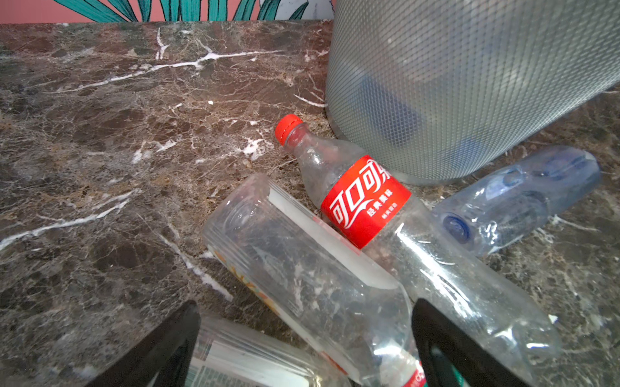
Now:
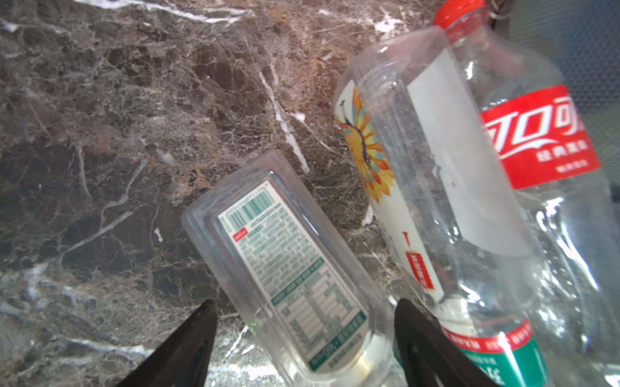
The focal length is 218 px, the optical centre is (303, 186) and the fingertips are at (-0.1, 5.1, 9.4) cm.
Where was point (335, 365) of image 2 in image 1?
out of view
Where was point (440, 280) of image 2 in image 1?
[353, 360]
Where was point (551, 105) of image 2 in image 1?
[358, 176]
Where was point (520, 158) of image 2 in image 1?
[360, 219]
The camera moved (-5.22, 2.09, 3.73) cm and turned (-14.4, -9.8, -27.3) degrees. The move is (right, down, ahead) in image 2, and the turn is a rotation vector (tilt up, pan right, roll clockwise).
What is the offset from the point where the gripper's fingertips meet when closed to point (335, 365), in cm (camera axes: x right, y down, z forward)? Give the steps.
Match in image 1: out of view, so can't triangulate
Depth by eye: about 8.8 cm
Right of the camera: about 1.3 cm
Down from the camera: about 6.8 cm
From the fingertips = (right, down, depth) - fingertips = (1.3, 6.8, 8.8) - (-0.1, 5.1, 9.4) = (1.4, 1.7, -0.6) cm
Between the fingers? maybe
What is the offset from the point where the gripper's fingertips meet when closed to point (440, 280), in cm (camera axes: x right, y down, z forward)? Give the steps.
Match in image 1: (353, 360)
Lens distortion: small
Corrected for the turn = (353, 360) rotated by (14.4, 9.8, 27.3) degrees = (318, 299)
Shift in x = 318 - 440 = -122 px
Pixels from centre = 318 - 303 = 15 px
Depth = (focal length * move right - pixels from centre * move ahead) / shift = (218 * (-5.22) - 15 * 3.73) / (-122) = (-1137.96 - 55.95) / (-122) = -1193.91 / (-122) = 9.8 cm
Right of the camera: about 6.2 cm
Down from the camera: about 4.0 cm
From the fingertips = (right, down, depth) - fingertips = (6.2, 4.0, 9.8) - (-0.1, 5.1, 9.4) = (6.3, -1.1, 0.4) cm
Between the fingers? no
